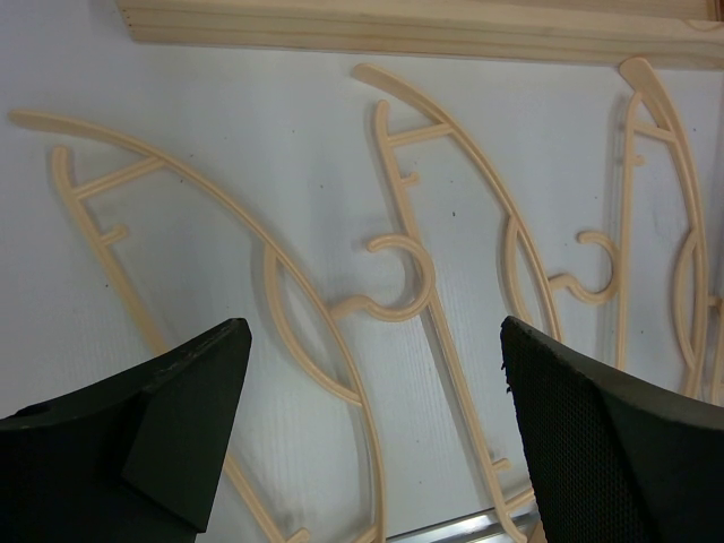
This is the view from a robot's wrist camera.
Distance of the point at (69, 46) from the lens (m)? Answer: ~0.296 metres
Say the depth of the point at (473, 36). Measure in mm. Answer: ~345 millimetres
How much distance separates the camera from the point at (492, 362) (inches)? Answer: ~14.3 inches
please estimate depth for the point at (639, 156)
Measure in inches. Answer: ~16.3 inches
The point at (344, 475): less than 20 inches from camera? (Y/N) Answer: Y
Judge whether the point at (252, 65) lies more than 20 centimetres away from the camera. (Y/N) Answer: Y
